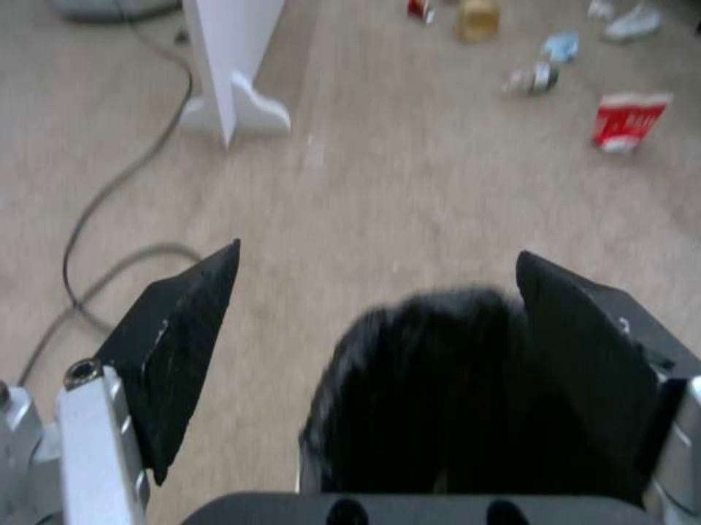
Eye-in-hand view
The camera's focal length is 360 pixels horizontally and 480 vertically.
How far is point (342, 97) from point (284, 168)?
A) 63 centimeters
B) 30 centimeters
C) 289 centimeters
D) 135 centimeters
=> B
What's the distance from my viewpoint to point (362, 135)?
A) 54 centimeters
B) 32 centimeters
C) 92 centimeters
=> C
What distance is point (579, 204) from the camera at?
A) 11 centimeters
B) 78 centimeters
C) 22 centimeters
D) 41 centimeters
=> B
